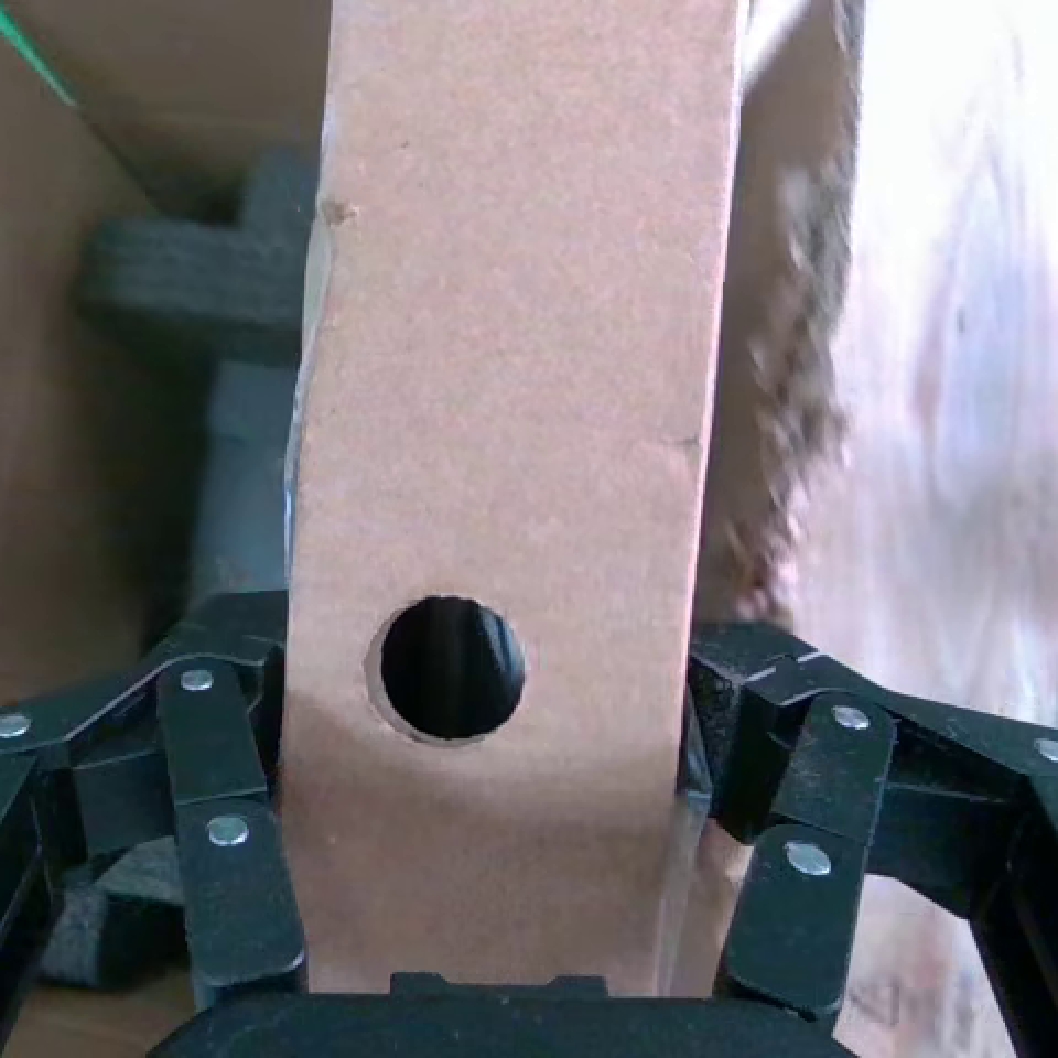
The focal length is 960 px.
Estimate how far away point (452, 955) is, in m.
0.121
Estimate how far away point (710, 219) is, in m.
0.115
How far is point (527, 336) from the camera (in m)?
0.117
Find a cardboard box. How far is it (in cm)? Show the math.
Position in the image: (510, 331)
Edge pixels: (297, 474), (699, 508)
Apparent size = √((699 − 297)² + (508 − 474)²) = 403 px
Real size ≈ 4.9 cm
Distance from the camera = focal length × real size / apparent size = 960 × 4.9 / 403 = 11.7 cm
